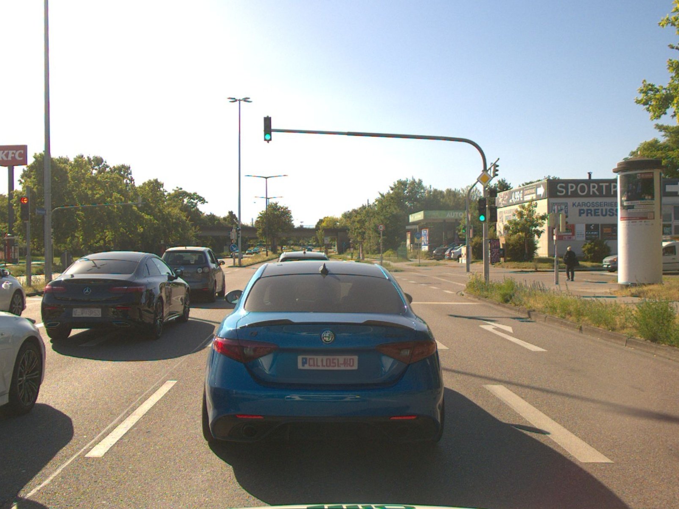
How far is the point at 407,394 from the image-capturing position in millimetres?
4589

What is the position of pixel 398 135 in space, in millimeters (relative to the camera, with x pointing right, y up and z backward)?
(2114, 4112, -24769)

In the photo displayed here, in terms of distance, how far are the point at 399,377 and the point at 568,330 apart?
1030cm

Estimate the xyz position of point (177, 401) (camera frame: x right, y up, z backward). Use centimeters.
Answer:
(-162, -140, -684)

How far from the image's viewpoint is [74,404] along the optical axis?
6747 mm

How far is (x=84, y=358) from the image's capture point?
31.4 ft

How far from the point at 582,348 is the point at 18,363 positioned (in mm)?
8934

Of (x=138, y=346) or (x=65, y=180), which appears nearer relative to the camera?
(x=138, y=346)

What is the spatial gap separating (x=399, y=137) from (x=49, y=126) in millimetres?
12957

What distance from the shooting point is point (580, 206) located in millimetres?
56024

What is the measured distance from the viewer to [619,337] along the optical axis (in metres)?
12.4

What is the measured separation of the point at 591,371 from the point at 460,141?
16.7m

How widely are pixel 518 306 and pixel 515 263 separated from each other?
1417 inches

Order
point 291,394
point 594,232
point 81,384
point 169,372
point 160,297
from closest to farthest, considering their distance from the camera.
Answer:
1. point 291,394
2. point 81,384
3. point 169,372
4. point 160,297
5. point 594,232

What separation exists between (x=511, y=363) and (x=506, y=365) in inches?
5.3

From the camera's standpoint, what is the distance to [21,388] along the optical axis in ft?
20.2

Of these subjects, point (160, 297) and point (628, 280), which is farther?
point (628, 280)

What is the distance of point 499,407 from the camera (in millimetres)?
6920

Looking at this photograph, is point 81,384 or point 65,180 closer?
point 81,384

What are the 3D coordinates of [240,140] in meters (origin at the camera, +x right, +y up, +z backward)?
(-8.90, 9.72, -61.16)

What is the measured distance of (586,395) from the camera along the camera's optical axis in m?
7.63

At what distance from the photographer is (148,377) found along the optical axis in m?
8.22

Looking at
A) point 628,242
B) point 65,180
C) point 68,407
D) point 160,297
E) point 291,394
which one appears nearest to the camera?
point 291,394
